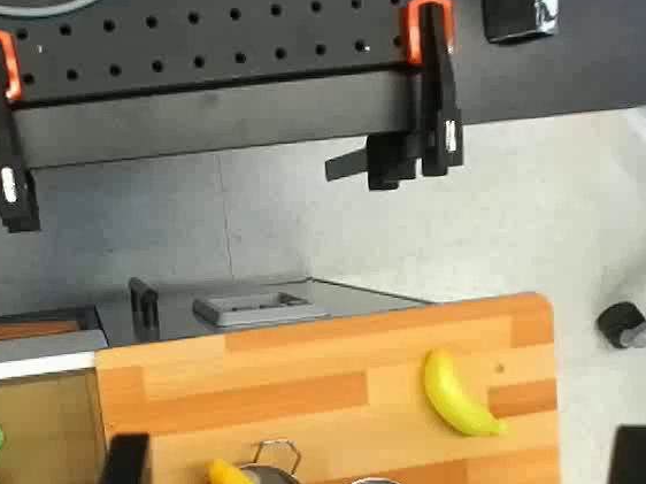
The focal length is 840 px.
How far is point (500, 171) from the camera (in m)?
1.325
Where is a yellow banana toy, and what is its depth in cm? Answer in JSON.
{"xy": [463, 410], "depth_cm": 70.8}
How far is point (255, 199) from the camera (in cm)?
126.3
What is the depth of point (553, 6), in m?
0.507
